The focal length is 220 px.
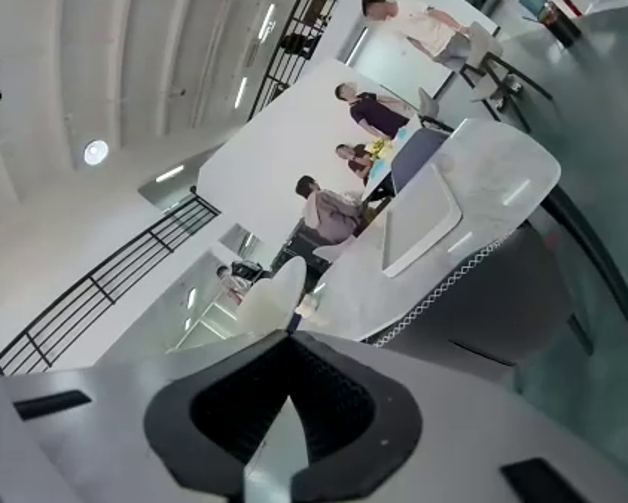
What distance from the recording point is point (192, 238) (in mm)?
4379

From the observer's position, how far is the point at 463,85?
2943 millimetres

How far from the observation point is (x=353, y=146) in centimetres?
313.3

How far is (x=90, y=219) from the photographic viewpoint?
3318mm

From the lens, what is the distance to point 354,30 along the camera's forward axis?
10.346 feet

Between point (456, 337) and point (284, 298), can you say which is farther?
point (456, 337)

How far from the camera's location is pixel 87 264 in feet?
9.81

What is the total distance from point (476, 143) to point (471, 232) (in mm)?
331

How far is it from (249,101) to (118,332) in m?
7.49

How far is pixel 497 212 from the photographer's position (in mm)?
357

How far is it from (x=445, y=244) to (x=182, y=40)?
6.73m

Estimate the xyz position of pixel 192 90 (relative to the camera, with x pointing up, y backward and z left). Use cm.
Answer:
(454.2, -486.1, 338.6)

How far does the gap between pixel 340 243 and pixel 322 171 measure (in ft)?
6.59

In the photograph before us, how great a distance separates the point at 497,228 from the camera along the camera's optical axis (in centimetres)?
34.2

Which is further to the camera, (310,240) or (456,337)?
(310,240)

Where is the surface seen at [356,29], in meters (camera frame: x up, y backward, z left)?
(4.227, -3.143, -0.951)

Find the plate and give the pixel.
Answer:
(283,284)

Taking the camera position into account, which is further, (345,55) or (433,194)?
(345,55)
